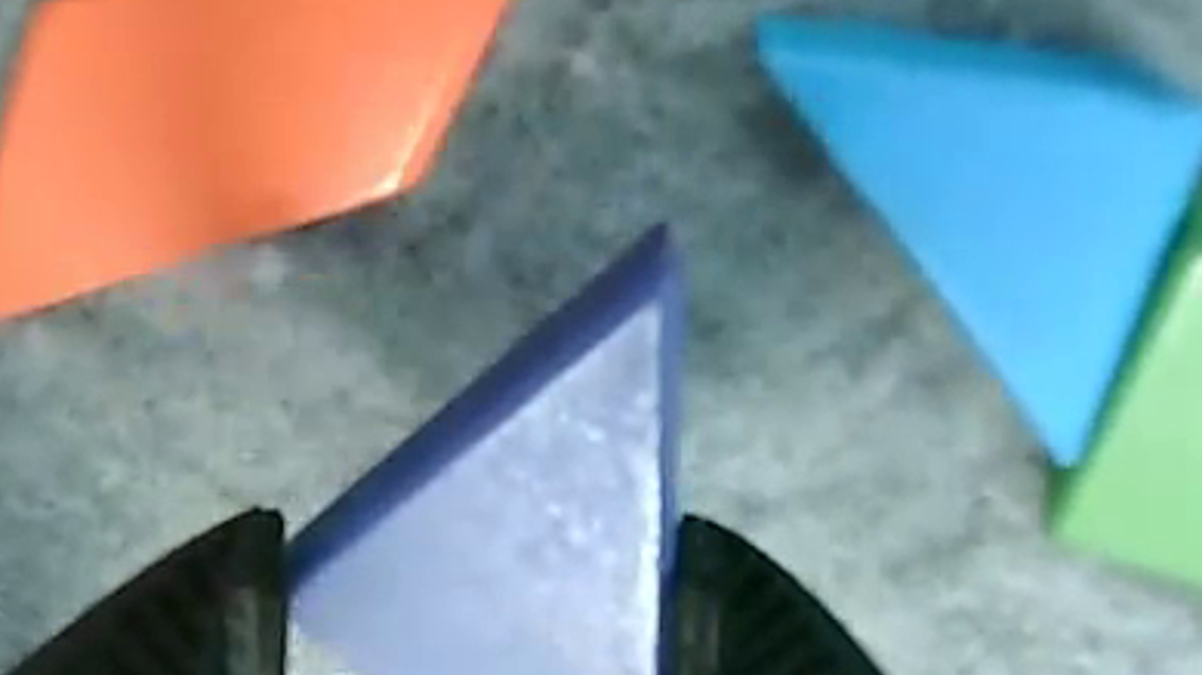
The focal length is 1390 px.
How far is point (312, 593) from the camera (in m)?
0.116
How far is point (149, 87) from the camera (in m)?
0.114
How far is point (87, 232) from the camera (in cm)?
12.2
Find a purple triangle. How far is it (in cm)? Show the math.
Pixel: (519, 550)
Edge pixels: (290, 577), (678, 556)
Size in the image = sqrt((678 - 290)**2 + (577 - 556)**2) = 389 px
True size ~ 3.2 cm
Depth = focal length * true size / size in the image = 1390 * 3.2 / 389 = 11.4 cm
